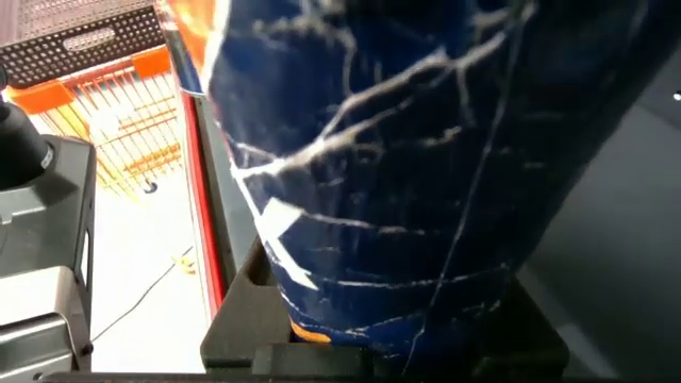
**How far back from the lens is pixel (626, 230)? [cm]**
roughly 20.2 cm

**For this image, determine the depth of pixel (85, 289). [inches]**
roughly 14.0 in

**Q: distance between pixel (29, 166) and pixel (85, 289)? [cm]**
roughly 14.8 cm

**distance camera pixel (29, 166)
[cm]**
roughly 37.1 cm

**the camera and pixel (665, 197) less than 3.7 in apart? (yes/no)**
no

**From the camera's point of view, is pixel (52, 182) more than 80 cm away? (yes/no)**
no

